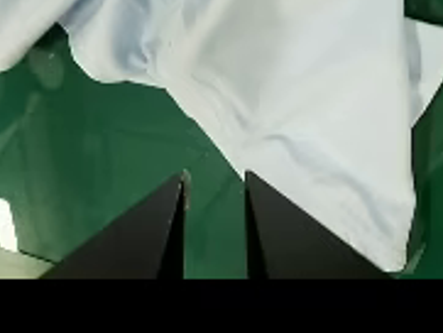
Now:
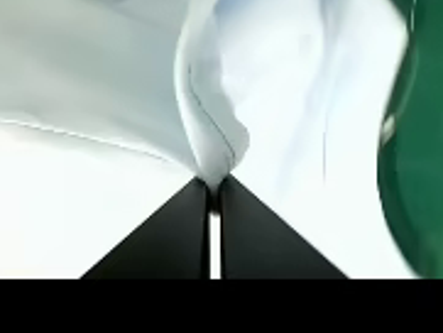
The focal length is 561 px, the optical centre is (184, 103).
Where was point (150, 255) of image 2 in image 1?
on the gripper
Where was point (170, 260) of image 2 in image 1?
on the gripper
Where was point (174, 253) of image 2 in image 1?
on the gripper
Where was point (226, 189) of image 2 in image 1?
on the gripper
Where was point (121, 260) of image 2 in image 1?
on the gripper
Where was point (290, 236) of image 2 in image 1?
on the gripper
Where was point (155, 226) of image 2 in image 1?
on the gripper
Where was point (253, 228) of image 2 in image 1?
on the gripper
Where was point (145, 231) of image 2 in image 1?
on the gripper
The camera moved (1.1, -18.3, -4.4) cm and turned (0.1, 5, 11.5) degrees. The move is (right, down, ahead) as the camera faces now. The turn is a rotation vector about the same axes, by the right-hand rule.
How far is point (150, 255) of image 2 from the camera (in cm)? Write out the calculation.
Match in image 1: it moves with the camera, so can't triangulate
Depth by eye ~ 11.2 cm
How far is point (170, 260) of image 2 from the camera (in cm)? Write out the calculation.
Match in image 1: it moves with the camera, so can't triangulate
Depth by eye ~ 11.0 cm
